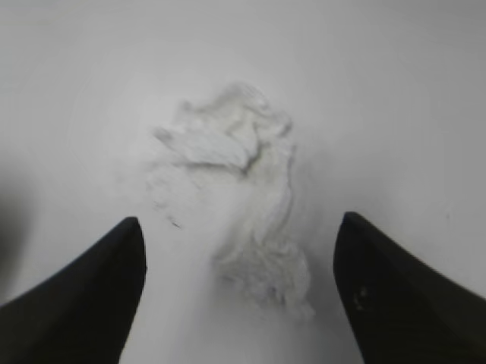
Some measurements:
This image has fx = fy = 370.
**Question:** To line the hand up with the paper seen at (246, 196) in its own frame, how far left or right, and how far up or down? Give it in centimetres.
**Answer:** Right 0.5 cm; down 4.2 cm

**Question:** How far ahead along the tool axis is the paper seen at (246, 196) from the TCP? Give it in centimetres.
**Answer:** Around 11.0 cm

